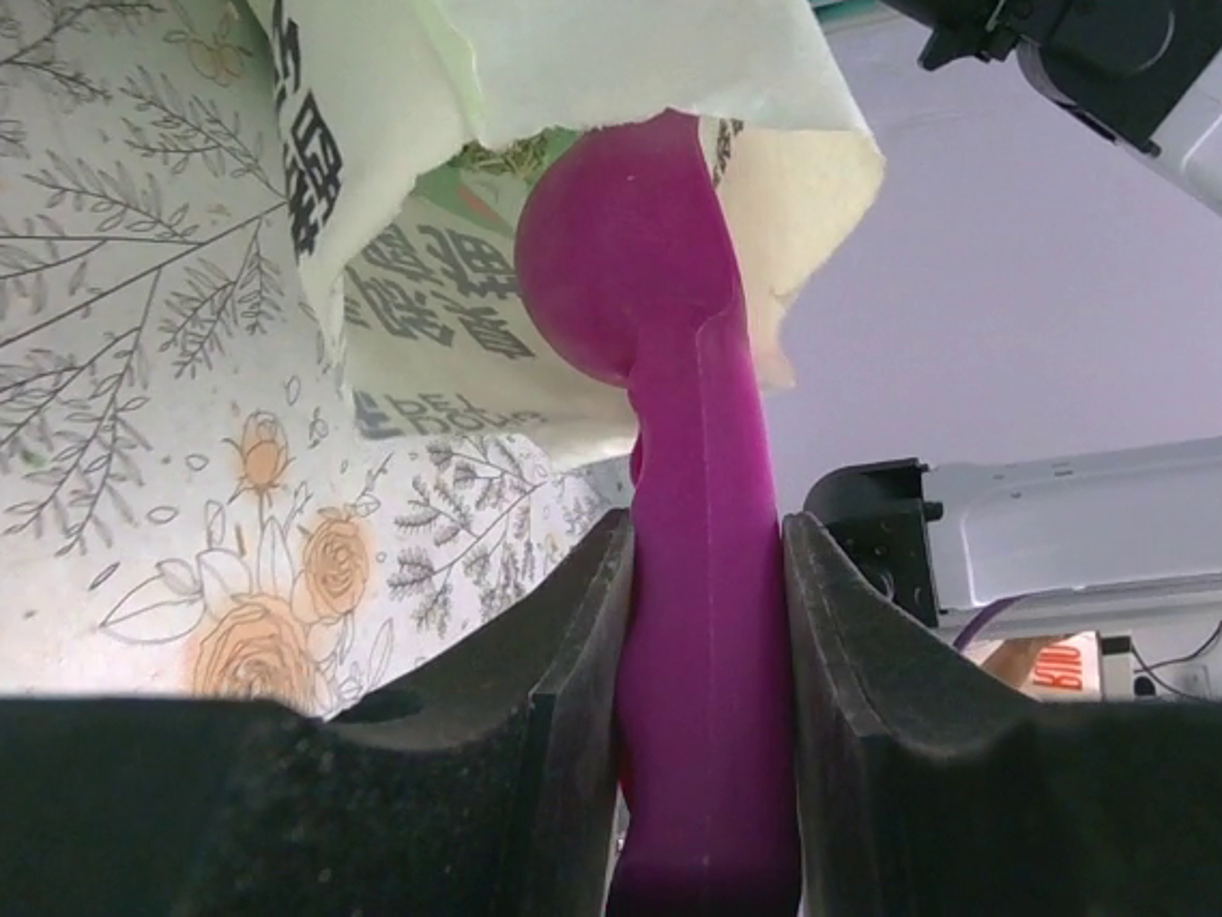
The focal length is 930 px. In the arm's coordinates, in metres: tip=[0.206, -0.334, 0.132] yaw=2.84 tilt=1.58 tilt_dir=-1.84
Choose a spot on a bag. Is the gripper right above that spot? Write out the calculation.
Bag: pixel (497, 16)
Spot straight below the gripper: (81, 620)
Offset right in the picture ≈ -0.070 m (as if seen from straight overhead; perspective puts the point's pixel right of the landing spot)
Offset up in the picture ≈ 0.042 m
Picture right, in the arm's axes = (cos(yaw), sin(yaw)) = (cos(2.84), sin(2.84)) = (-0.955, 0.297)
Picture up, in the arm's axes = (-sin(yaw), cos(yaw)) = (-0.297, -0.955)
Move = offset right × picture right + offset up × picture up = -0.070 × (-0.955, 0.297) + 0.042 × (-0.297, -0.955) = (0.054, -0.061) m
Goal = tip + move = (0.206, -0.334) + (0.054, -0.061) = (0.260, -0.395) m
Length of the move = √(0.054² + (-0.061)²) = 0.081 m
Lined up (within 0.02 m)? 0.081 ≥ 0.02, so no
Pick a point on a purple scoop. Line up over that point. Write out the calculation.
Purple scoop: pixel (623, 250)
Spot straight below the gripper: (81, 620)
Offset right in the picture ≈ -0.029 m (as if seen from straight overhead; perspective puts the point's pixel right of the landing spot)
Offset up in the picture ≈ 0.038 m
Picture right, in the arm's axes = (cos(yaw), sin(yaw)) = (cos(2.84), sin(2.84)) = (-0.955, 0.297)
Picture up, in the arm's axes = (-sin(yaw), cos(yaw)) = (-0.297, -0.955)
Move = offset right × picture right + offset up × picture up = -0.029 × (-0.955, 0.297) + 0.038 × (-0.297, -0.955) = (0.016, -0.045) m
Goal = tip + move = (0.206, -0.334) + (0.016, -0.045) = (0.222, -0.379) m
Length of the move = √(0.016² + (-0.045)²) = 0.048 m
Already lined up (within 0.02 m)? 0.048 ≥ 0.02, so no
